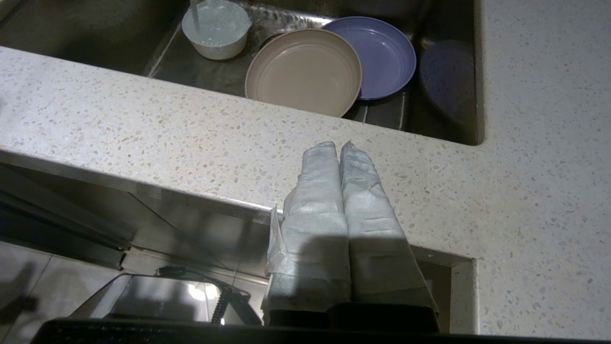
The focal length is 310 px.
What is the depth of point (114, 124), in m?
0.255
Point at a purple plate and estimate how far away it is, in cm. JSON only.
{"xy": [380, 43], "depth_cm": 56.4}
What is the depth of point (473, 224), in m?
0.233
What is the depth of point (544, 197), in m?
0.244
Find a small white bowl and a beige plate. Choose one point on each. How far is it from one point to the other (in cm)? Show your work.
Small white bowl: pixel (219, 41), depth: about 53.4 cm
Beige plate: pixel (304, 77), depth: about 50.9 cm
Offset in the image plane: about 16.4 cm
Depth offset = 53.4 - 50.9 = 2.5 cm
Straight-line distance = sqrt(offset in the image plane^2 + depth offset^2) = sqrt(16.4^2 + 2.5^2) = 16.6 cm
